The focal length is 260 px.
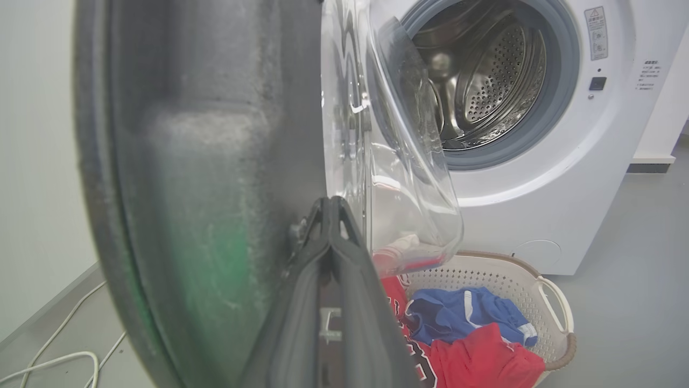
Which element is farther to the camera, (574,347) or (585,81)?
(585,81)

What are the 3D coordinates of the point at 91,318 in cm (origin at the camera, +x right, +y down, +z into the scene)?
(-68.4, 36.2, 68.6)

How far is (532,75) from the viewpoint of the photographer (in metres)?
0.479

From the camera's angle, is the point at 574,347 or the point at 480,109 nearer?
the point at 574,347

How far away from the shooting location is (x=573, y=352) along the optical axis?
0.369 m

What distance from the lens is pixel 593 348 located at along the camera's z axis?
0.506 metres

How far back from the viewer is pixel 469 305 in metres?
0.551

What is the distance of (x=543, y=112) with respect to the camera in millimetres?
479

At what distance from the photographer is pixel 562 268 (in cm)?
62.5

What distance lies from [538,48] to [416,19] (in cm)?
22.2

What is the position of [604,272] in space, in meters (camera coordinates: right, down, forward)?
(0.691, 0.229, 0.655)

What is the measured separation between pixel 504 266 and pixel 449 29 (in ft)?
2.113

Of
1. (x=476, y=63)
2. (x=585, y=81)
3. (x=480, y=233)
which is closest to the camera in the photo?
(x=585, y=81)

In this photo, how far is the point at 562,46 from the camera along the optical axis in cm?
41.9

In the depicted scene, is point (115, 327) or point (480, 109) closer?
point (115, 327)

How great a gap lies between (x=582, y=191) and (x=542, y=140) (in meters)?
0.139

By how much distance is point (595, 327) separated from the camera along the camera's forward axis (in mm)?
541

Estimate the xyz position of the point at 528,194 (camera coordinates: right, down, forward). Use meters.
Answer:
(0.388, 0.017, 0.538)

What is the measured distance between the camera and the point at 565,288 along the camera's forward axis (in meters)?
0.635

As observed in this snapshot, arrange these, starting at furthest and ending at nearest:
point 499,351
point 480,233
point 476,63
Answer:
point 476,63
point 480,233
point 499,351

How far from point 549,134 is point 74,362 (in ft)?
3.799

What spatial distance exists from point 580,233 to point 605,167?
16.4 cm

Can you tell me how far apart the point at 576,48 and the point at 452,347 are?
52.1 centimetres
